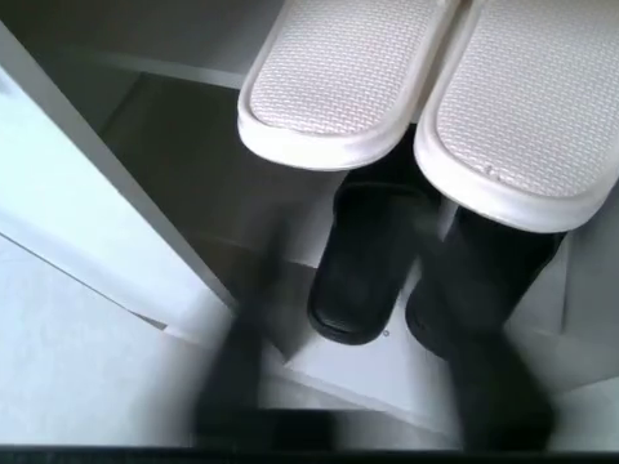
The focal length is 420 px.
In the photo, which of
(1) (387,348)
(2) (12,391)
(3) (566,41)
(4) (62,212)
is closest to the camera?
(3) (566,41)

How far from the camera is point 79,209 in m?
0.308

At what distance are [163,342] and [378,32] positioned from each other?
0.770 meters

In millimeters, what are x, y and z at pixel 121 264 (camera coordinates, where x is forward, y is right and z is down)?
(416, -181, 31)

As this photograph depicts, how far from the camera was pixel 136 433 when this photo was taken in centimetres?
76.3

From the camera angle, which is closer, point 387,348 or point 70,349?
point 387,348

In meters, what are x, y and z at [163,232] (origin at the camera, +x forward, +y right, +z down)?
(0.306, -0.104, 0.000)

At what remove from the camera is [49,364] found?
0.845 m

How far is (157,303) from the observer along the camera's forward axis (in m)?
0.536

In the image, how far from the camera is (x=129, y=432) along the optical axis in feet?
2.513

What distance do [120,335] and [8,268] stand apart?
33.8 cm

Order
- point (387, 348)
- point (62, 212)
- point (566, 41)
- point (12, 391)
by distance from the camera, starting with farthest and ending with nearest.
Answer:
1. point (12, 391)
2. point (387, 348)
3. point (62, 212)
4. point (566, 41)

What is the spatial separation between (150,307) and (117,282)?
9.4 cm

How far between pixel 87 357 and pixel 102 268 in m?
0.475

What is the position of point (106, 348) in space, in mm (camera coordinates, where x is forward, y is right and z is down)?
(840, -396, 227)

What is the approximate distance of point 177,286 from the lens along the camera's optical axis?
424 mm

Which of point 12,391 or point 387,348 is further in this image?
point 12,391

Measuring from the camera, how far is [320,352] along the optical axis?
2.005 feet

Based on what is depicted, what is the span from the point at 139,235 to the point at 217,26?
0.158m

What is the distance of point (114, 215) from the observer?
297mm

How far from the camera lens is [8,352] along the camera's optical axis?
870 mm
